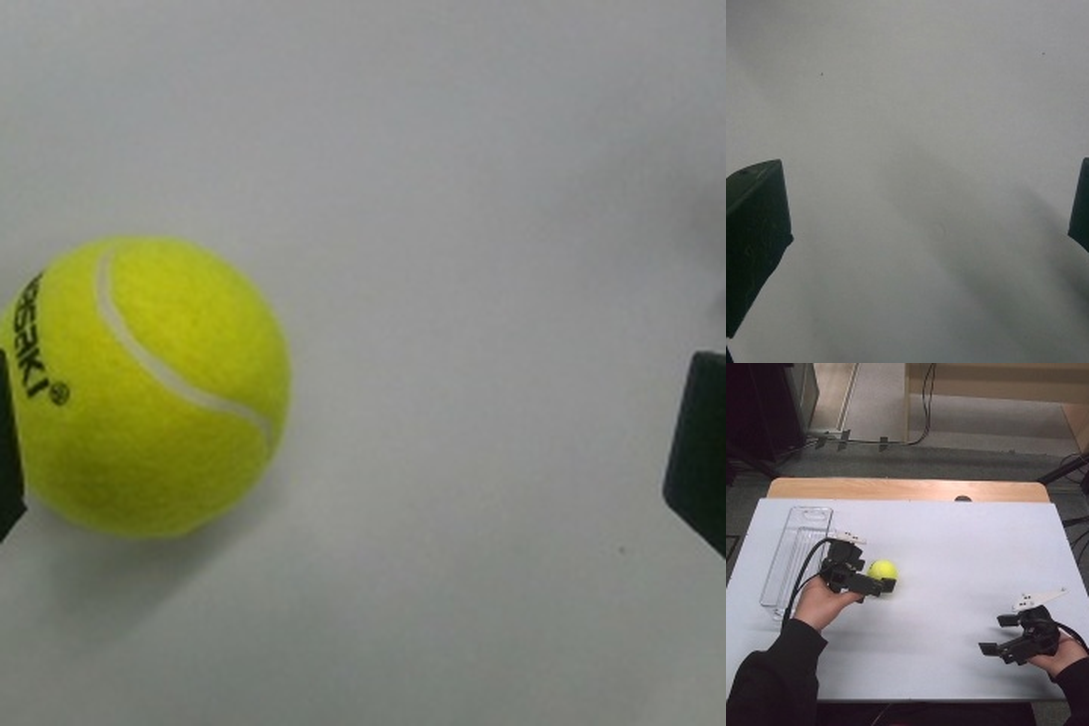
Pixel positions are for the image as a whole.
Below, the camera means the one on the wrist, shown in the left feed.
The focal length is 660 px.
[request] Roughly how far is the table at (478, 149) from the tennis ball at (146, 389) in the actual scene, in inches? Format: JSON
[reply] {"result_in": 8.1}
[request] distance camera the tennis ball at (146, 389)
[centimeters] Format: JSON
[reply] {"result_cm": 11.5}
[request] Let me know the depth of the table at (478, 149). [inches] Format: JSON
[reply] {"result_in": 10.9}
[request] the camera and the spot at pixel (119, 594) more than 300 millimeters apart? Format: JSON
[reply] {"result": false}
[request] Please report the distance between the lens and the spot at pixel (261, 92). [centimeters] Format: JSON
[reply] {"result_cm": 24.1}
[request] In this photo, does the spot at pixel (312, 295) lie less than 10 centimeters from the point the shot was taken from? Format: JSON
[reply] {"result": false}
